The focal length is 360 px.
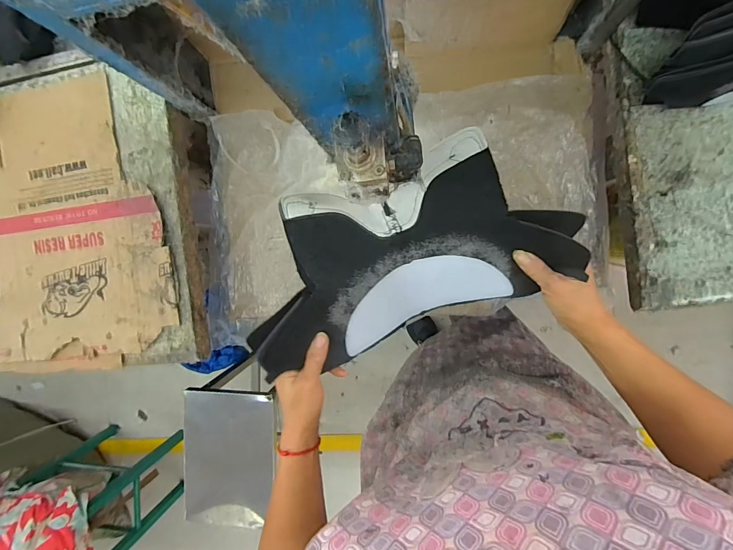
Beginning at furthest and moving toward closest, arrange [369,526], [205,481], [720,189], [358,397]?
[358,397] > [205,481] > [720,189] > [369,526]

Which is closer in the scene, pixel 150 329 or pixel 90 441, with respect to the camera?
pixel 150 329

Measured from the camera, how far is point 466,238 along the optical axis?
1.363ft

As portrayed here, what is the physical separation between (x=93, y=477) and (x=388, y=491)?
51.31 inches

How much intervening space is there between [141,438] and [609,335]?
1709 millimetres

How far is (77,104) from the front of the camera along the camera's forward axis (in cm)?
57.6

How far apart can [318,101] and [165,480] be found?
1.600 meters

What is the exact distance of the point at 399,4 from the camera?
484 millimetres

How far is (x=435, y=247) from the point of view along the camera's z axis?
42.5 centimetres

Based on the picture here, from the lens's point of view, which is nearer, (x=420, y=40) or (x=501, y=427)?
(x=501, y=427)

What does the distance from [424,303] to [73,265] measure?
609 mm

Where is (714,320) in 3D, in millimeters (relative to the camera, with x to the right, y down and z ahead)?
(1088, 138, 1145)

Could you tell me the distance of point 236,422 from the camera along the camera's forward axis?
2.863 feet

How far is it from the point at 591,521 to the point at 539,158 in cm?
51.6

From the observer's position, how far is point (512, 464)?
26.3cm

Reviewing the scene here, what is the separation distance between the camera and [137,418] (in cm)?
143.3

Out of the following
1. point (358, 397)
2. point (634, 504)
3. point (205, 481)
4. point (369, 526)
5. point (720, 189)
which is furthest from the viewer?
point (358, 397)

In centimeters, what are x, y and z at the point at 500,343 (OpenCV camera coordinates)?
(24.6, 12.4, 66.8)

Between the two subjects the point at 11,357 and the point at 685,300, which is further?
the point at 11,357

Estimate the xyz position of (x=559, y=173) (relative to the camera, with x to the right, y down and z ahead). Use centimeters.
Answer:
(31.0, -16.5, 57.3)

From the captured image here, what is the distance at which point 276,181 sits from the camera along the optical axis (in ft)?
2.071

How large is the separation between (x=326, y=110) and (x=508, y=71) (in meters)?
0.541

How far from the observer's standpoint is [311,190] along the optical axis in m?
0.409
